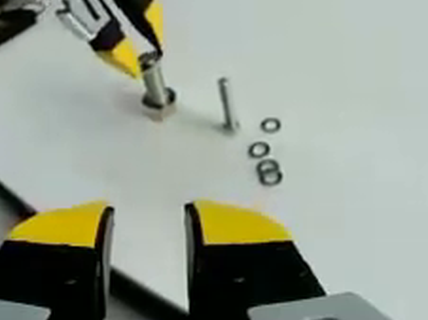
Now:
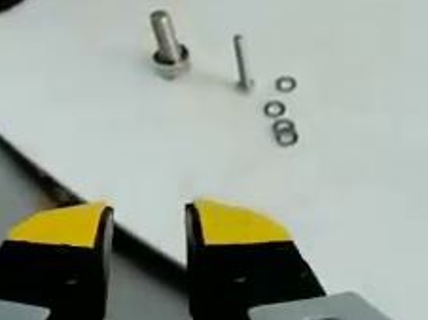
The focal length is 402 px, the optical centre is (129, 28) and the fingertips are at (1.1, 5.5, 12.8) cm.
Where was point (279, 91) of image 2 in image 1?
[264, 132]
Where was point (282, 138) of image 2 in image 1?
[266, 178]
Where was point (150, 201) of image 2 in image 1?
[140, 242]
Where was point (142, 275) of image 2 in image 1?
[138, 316]
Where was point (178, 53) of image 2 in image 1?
[166, 97]
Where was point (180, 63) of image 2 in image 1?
[168, 106]
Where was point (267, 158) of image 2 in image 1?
[252, 197]
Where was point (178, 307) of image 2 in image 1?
out of view
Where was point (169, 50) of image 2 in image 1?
[157, 94]
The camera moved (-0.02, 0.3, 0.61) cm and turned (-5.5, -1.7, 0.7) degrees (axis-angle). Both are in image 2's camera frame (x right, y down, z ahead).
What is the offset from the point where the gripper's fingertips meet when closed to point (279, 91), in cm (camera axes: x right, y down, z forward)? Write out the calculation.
In image 1: (264, 132)
Lens distortion: too large to triangulate
Depth by eye ≈ 33.4 cm
Right of the camera ≈ 13.3 cm
Down from the camera ≈ 5.6 cm
From the fingertips = (right, down, depth) − fingertips = (13.3, 5.6, 33.4) − (1.1, 5.5, 12.8) = (12.2, 0.1, 20.6) cm
If I closed now, would that point be between the fingertips? no
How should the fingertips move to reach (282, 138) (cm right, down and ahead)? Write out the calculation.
In image 1: (266, 178)
Lens distortion: too large to triangulate
Depth by eye ≈ 29.6 cm
Right of the camera ≈ 12.3 cm
Down from the camera ≈ 8.8 cm
From the fingertips = (right, down, depth) − fingertips = (12.3, 8.8, 29.6) − (1.1, 5.5, 12.8) = (11.2, 3.3, 16.8) cm
If I closed now, would that point be between the fingertips? no
